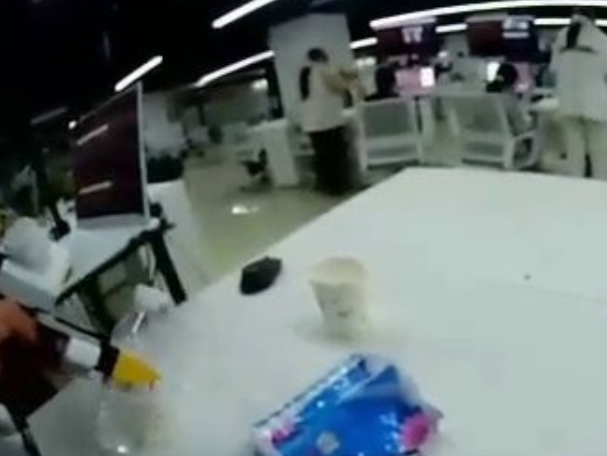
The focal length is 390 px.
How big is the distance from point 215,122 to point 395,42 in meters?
2.846

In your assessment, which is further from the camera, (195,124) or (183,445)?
(195,124)

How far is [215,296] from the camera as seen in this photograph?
26.44 inches

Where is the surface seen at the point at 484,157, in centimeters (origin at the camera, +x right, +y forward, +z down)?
(132.2, 269.4, -56.0)

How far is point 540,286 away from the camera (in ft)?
1.540

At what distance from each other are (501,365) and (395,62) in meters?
3.639

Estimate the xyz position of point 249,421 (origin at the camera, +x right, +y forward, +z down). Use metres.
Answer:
(-0.060, 0.373, 0.198)

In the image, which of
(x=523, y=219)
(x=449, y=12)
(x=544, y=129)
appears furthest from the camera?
(x=449, y=12)

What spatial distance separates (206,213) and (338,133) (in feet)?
5.602

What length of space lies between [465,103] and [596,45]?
3.566 ft

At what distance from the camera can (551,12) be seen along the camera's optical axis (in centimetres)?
424.0

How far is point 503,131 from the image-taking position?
8.100 ft

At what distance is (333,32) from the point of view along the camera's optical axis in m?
5.014

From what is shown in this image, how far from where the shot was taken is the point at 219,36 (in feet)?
16.886

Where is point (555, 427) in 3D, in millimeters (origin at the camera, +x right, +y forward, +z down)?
(221, 263, 169)

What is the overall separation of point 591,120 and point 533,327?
2.630 m

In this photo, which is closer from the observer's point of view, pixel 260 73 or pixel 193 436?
pixel 193 436

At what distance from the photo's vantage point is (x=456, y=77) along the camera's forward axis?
10.923 feet

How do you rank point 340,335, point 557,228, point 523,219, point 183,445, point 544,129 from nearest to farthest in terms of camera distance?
point 183,445, point 340,335, point 557,228, point 523,219, point 544,129

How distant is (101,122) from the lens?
69.4 centimetres

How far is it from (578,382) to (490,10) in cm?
590.8

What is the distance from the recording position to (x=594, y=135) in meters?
2.207

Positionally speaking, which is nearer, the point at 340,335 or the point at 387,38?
the point at 340,335
